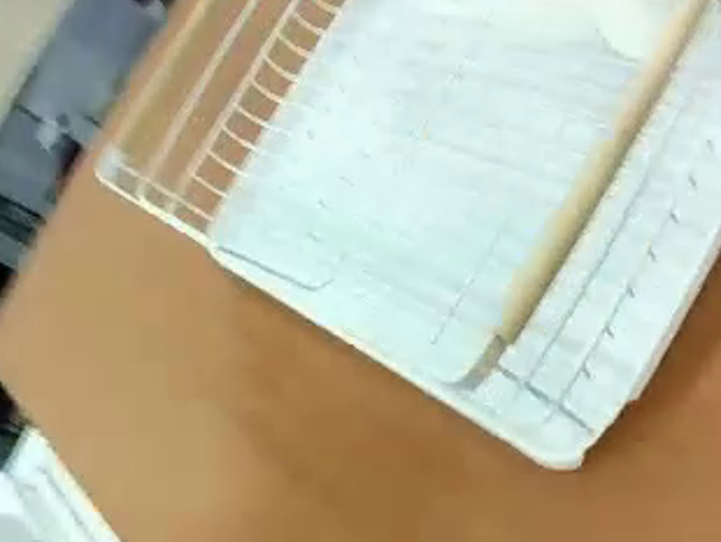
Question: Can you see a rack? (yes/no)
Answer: yes

